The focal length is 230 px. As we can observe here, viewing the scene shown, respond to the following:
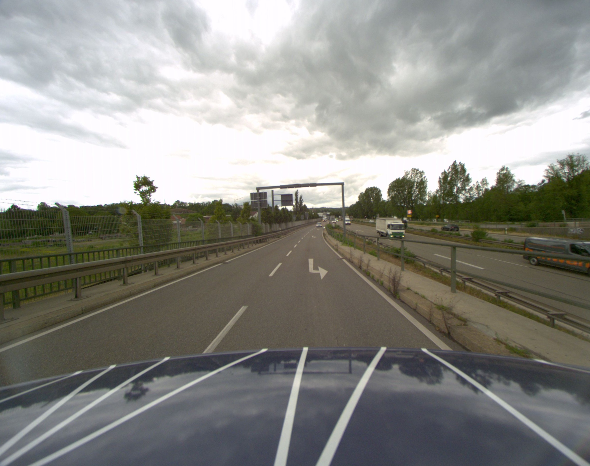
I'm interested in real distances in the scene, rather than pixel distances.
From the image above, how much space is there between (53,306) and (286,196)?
4268 cm

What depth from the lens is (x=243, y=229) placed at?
21.8 m

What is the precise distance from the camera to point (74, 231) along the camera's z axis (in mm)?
6408

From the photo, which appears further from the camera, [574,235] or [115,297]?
[574,235]

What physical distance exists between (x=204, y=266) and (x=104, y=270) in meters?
4.93

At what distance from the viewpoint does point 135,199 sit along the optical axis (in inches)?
451

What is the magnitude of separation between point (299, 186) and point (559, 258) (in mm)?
24056

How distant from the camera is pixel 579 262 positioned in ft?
42.9

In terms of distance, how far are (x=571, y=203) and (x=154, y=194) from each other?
208 feet

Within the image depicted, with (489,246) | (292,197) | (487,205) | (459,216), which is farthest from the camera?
(459,216)

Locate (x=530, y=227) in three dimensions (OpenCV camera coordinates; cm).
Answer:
(3687, -89, 3438)

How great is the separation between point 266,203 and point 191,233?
19077 mm

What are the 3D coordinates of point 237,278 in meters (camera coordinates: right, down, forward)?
(-2.06, 1.63, 8.38)

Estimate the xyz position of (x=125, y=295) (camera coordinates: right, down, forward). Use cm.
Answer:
(-440, 163, 622)

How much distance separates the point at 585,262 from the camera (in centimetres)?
1320

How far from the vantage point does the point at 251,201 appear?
102 feet

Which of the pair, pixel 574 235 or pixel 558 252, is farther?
pixel 574 235

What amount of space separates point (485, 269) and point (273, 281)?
51.8ft

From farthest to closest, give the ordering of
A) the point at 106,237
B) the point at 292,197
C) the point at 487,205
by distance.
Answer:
the point at 487,205, the point at 292,197, the point at 106,237

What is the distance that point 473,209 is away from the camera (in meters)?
74.8

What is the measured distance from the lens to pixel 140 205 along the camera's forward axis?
37.9ft

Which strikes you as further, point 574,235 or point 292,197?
point 292,197

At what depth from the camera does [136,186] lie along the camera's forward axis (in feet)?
36.7
